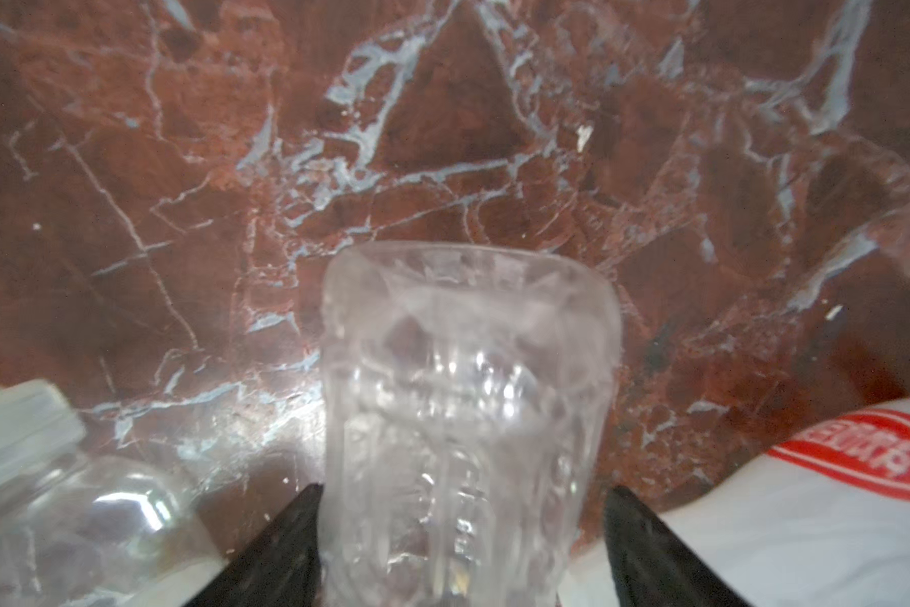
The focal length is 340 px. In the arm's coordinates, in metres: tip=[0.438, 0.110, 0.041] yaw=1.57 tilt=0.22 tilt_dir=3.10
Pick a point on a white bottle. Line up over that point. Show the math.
White bottle: pixel (844, 510)
Where the gripper would land: (463, 432)
Gap right in the picture ~ 0.104 m
Gap up in the picture ~ -0.002 m
Picture right, in the arm's axes = (cos(yaw), sin(yaw)) = (cos(1.57), sin(1.57)) = (0.001, 1.000)
Picture up, in the arm's axes = (-sin(yaw), cos(yaw)) = (-1.000, 0.001)
Move = gap right * picture right + gap up * picture up = 0.104 * (0.001, 1.000) + (-0.002) * (-1.000, 0.001) = (0.002, 0.104) m
Target = tip + move = (0.438, 0.110) + (0.002, 0.104) = (0.440, 0.214) m
Distance to move = sqrt(0.002**2 + 0.104**2) = 0.104 m
Lined up to begin with (within 0.02 m)? 0.104 >= 0.02, so no
